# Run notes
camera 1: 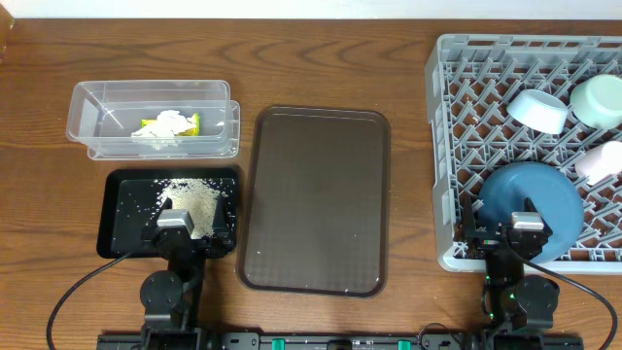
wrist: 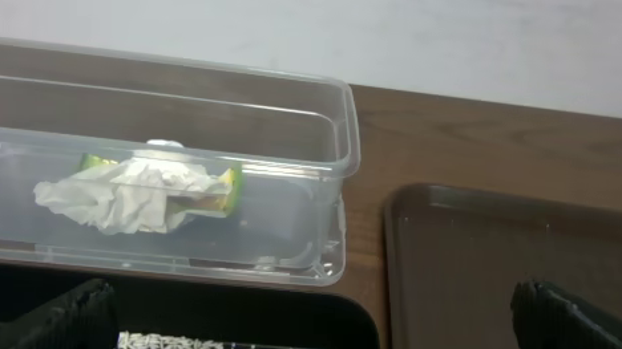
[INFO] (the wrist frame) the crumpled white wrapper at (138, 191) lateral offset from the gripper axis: left: 11 centimeters
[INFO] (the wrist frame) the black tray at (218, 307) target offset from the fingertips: left: 5 centimeters, down: 12 centimeters and forward: 11 centimeters
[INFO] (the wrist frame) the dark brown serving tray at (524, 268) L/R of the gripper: right
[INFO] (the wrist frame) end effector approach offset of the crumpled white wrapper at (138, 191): 16 centimeters
